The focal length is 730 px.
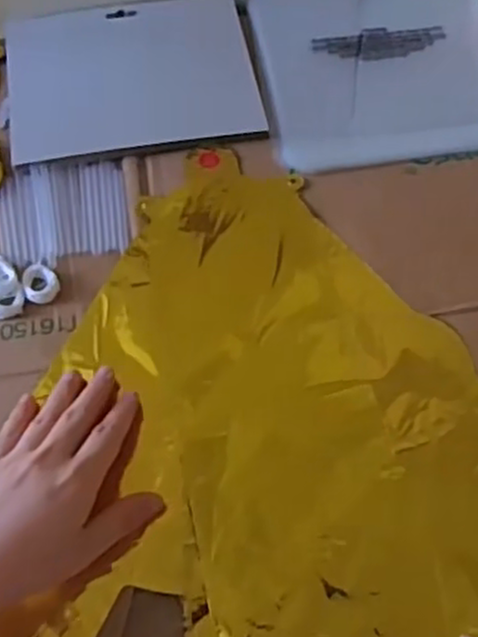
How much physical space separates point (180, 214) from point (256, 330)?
0.354ft

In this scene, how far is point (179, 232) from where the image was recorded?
1.738ft

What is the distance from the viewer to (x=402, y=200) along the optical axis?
1.793 feet

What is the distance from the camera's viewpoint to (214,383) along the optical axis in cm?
47.6

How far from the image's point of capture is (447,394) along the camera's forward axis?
463mm

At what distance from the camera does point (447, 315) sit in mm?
493

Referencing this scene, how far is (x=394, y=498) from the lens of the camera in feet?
1.431

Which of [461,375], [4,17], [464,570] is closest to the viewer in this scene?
[464,570]

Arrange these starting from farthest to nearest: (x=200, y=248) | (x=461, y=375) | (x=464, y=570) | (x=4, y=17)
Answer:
(x=4, y=17) > (x=200, y=248) > (x=461, y=375) > (x=464, y=570)

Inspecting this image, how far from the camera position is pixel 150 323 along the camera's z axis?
1.633 ft

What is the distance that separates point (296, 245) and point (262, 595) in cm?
24.2

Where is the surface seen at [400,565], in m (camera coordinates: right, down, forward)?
(0.095, 0.146, 0.418)

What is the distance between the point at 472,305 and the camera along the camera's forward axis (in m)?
0.495

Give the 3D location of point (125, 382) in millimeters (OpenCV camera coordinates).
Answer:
(-73, 42, 481)

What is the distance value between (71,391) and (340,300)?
0.613 feet

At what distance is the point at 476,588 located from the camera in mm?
409

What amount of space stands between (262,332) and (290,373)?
36 millimetres

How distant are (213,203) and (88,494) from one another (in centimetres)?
23.9

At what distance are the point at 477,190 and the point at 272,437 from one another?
0.252 m

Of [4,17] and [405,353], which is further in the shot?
[4,17]

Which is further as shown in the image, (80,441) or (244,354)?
(244,354)

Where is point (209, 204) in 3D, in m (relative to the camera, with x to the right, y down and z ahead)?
(-0.021, -0.083, 0.544)

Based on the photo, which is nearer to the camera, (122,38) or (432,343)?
(432,343)
